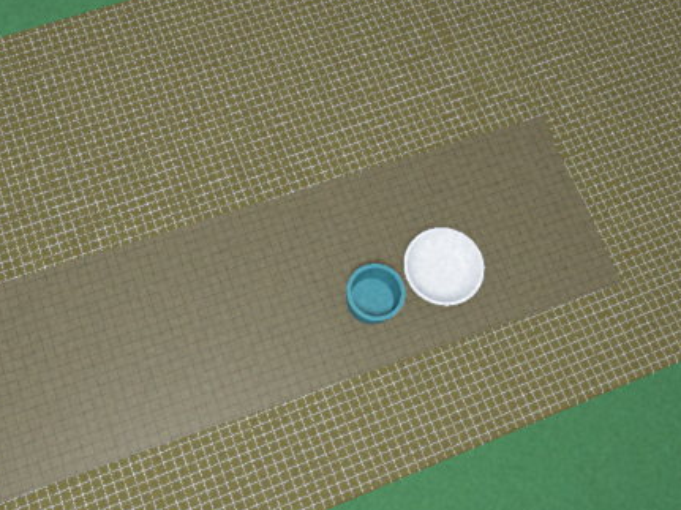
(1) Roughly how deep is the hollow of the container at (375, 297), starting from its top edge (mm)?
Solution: 29
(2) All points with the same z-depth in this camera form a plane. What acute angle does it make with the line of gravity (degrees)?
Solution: 71
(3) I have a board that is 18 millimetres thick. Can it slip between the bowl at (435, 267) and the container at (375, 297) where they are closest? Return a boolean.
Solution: false
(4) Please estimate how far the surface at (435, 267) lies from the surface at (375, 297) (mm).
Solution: 73
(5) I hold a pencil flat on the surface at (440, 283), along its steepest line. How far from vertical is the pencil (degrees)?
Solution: 88
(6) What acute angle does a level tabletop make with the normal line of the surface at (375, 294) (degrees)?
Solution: 90
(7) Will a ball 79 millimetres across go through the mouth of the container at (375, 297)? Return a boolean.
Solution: false
